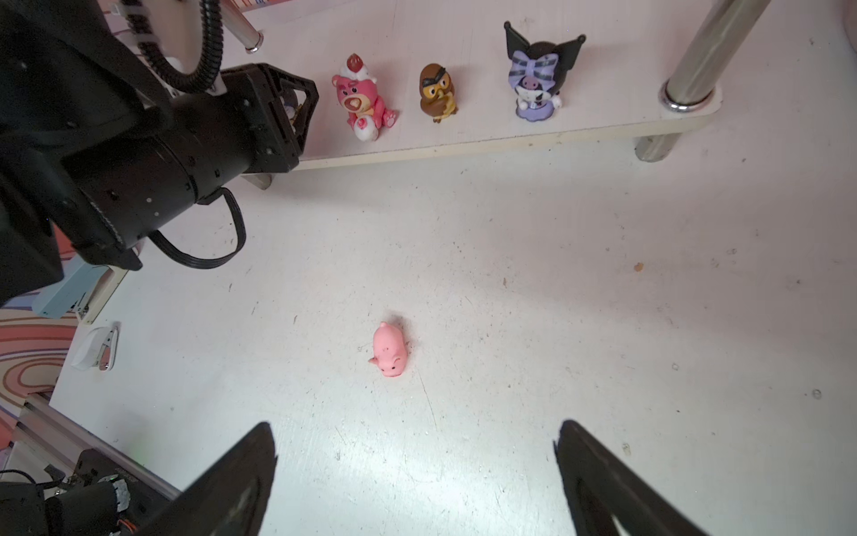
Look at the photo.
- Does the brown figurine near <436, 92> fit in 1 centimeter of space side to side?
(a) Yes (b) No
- b
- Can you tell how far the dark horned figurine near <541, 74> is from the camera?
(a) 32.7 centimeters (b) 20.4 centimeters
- b
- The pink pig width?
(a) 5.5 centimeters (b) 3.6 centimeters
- b
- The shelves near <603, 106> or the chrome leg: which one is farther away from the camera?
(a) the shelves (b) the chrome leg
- a
